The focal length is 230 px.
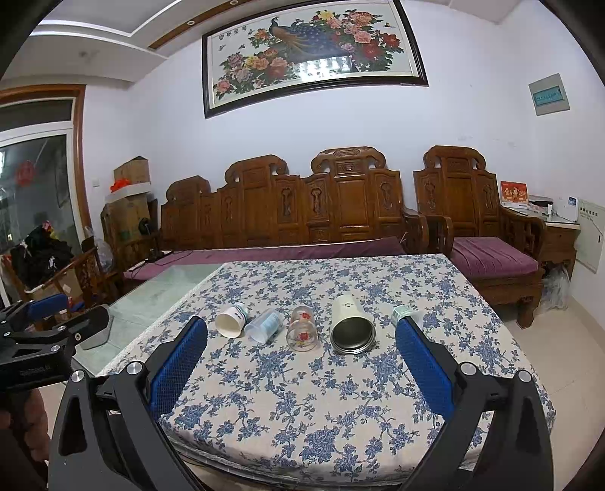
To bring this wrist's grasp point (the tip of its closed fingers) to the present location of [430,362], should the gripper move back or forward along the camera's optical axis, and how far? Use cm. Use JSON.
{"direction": "back", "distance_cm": 5.5}

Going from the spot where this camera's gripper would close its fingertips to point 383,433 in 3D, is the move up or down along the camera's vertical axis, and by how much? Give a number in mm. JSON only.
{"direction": "down", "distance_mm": 230}

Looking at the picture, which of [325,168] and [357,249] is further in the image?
[325,168]

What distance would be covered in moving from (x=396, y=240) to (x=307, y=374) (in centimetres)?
120.0

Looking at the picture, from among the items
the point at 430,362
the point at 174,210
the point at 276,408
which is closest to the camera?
the point at 430,362

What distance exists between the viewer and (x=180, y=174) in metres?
1.886

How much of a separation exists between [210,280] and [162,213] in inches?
61.57

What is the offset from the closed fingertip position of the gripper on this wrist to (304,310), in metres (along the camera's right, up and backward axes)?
(0.007, -0.094, -0.400)

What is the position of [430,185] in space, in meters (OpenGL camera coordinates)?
(0.902, 0.480, -1.393)

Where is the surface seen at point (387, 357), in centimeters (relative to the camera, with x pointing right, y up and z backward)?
(17.4, -20.7, -41.3)

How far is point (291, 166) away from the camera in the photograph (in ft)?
5.411

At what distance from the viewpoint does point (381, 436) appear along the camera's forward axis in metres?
0.250

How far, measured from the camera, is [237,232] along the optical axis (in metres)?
1.787

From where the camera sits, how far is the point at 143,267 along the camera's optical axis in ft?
5.068

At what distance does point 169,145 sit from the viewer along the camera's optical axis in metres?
1.823

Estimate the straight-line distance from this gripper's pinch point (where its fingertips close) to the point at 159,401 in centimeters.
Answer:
8.9

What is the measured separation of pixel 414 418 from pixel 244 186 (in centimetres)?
178.4

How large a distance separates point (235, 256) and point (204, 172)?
87.8 centimetres

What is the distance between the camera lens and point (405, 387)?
330 millimetres

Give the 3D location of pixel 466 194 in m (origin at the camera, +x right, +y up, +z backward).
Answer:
(1.180, 0.427, -1.316)

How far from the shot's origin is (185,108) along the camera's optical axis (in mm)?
1666

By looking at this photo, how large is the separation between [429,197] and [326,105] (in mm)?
991

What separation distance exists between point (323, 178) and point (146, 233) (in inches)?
62.30

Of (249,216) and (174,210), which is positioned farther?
(174,210)

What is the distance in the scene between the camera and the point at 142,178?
1884 mm

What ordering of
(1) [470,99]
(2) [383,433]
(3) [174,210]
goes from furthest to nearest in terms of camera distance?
(3) [174,210] > (1) [470,99] > (2) [383,433]
